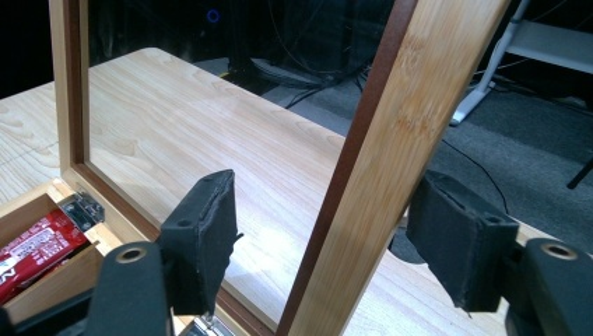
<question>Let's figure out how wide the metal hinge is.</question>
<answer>about 2.1 cm</answer>
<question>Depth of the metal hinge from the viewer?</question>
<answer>about 20.5 cm</answer>
